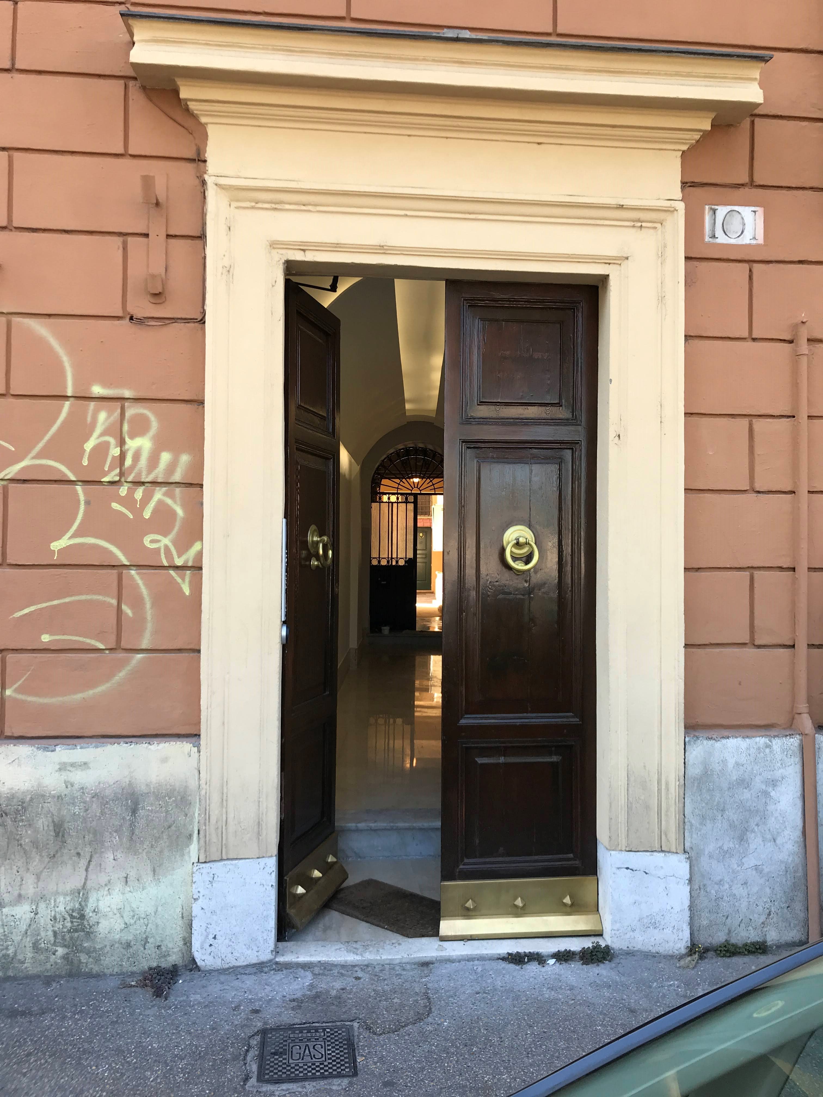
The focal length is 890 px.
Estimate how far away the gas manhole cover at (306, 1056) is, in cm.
279.8
